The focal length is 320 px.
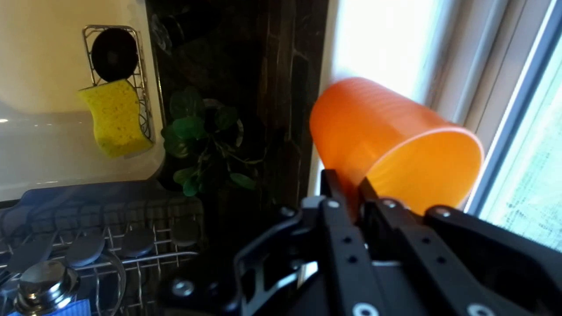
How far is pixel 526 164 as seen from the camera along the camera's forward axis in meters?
0.262

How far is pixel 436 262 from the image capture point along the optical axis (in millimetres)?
88

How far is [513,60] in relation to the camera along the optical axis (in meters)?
0.208

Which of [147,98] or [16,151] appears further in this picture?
[16,151]

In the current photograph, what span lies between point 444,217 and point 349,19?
0.137 metres

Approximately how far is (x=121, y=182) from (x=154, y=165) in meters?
0.061

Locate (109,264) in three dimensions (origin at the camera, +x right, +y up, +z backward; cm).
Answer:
(-21.9, -13.3, -40.7)

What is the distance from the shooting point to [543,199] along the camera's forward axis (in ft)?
0.876

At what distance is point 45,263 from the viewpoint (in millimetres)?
369

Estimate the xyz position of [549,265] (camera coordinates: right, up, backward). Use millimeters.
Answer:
(77, -31, -93)

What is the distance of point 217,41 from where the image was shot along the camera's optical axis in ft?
1.447

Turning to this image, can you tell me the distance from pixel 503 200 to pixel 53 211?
549 mm

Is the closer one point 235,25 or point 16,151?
point 235,25

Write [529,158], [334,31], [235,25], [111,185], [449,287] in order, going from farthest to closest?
[111,185] > [235,25] > [529,158] > [334,31] > [449,287]

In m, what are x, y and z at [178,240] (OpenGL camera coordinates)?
(-0.141, -0.109, -0.430)

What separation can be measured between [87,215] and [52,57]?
11.99 inches

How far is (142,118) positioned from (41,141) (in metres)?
0.224

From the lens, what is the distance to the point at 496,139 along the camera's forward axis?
0.227 meters

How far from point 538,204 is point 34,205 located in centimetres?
58.8

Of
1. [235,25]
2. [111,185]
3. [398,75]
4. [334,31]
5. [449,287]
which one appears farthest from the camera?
[111,185]

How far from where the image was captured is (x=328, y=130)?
7.42 inches

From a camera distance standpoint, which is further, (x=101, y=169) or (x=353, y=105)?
(x=101, y=169)

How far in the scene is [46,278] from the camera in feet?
1.149
